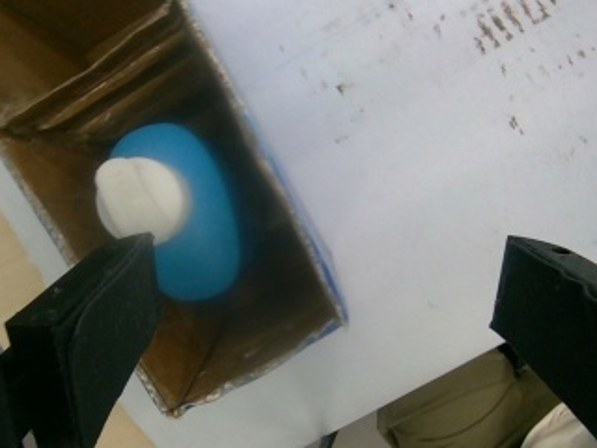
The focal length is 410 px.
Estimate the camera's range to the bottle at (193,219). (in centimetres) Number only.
16.1
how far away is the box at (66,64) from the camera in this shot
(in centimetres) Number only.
27.6
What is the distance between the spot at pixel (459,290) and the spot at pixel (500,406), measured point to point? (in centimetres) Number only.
22.6
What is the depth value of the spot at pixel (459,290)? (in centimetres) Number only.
34.8
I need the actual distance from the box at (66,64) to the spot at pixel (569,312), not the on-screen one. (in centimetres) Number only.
32.0
